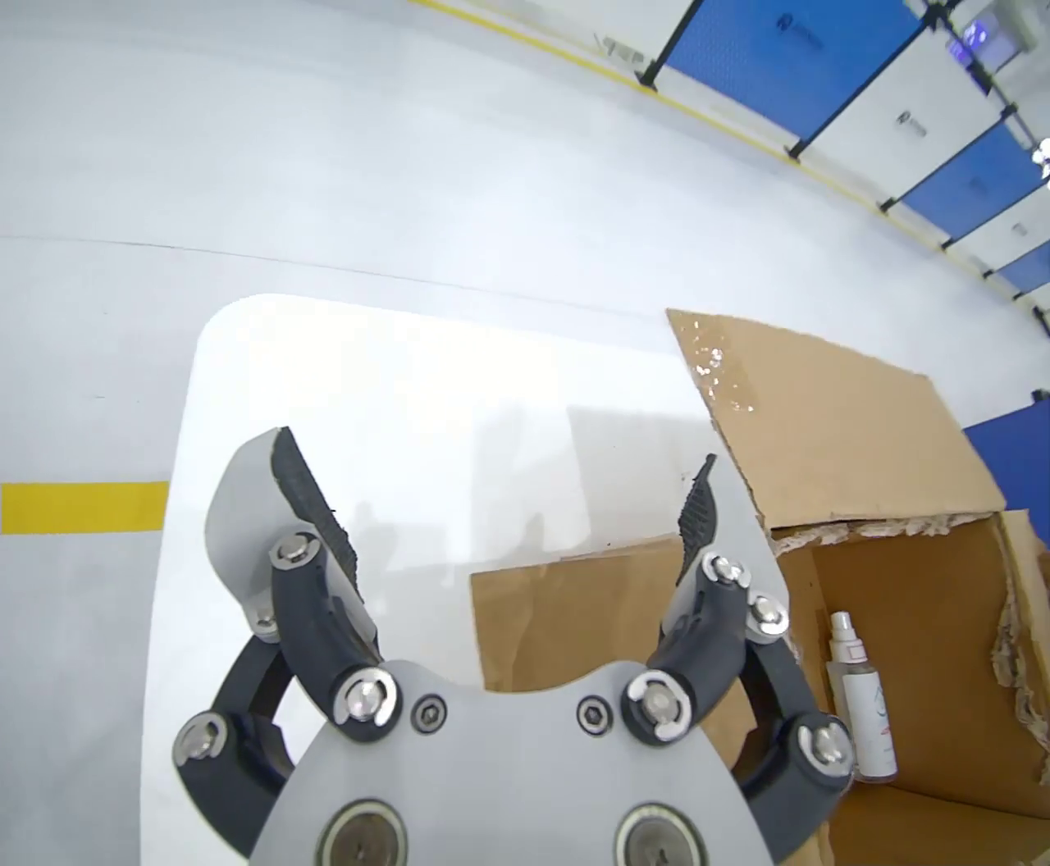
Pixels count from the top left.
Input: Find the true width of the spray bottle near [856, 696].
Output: 1.6 inches.
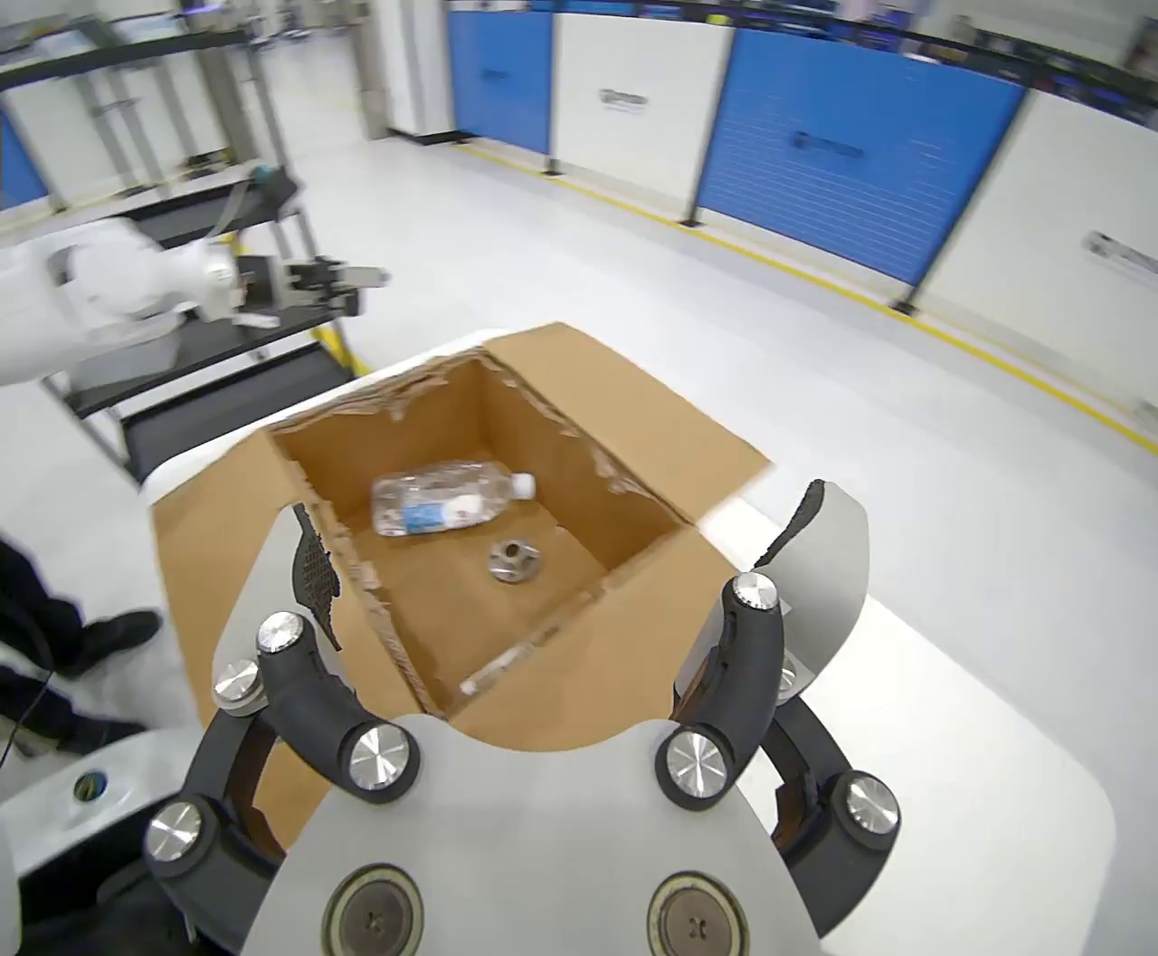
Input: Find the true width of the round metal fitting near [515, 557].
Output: 2.2 inches.
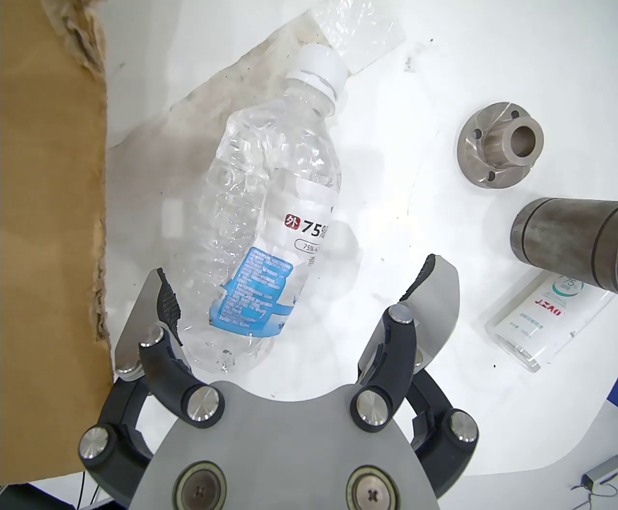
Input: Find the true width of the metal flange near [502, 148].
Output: 2.0 inches.
